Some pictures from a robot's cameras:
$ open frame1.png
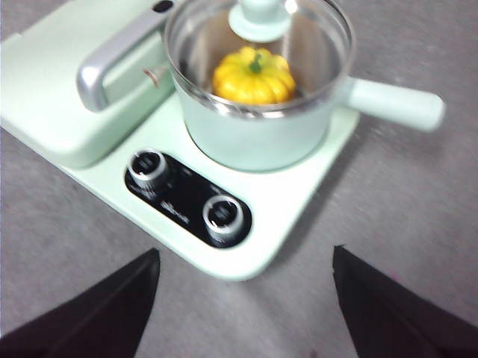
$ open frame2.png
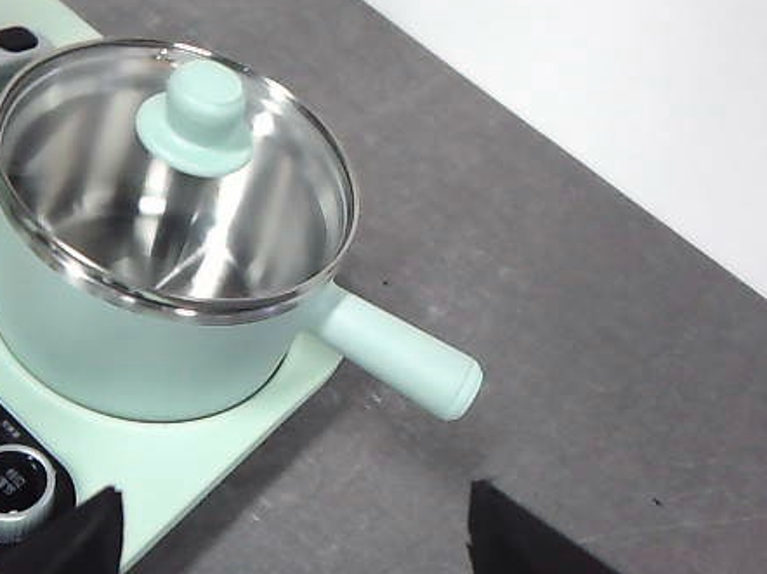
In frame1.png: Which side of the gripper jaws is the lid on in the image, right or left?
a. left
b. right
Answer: b
